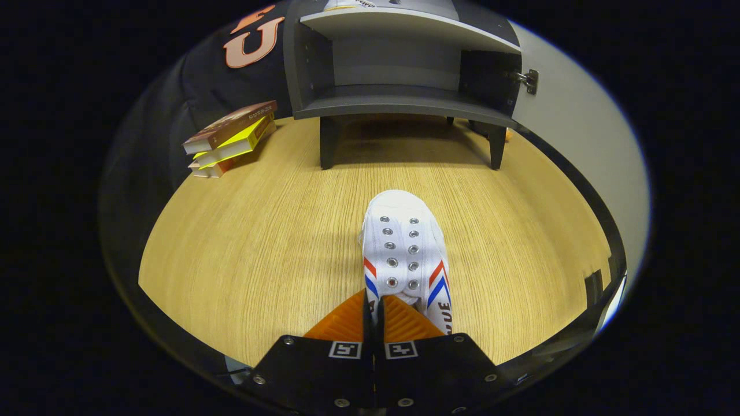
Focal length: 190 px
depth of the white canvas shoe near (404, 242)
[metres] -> 0.156m
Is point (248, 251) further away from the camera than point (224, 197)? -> No
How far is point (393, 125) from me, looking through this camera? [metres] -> 0.436m
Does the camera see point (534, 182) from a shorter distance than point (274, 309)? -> No
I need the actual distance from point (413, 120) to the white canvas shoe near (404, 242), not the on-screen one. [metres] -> 0.461m
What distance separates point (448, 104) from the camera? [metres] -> 0.224m
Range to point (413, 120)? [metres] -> 0.464m
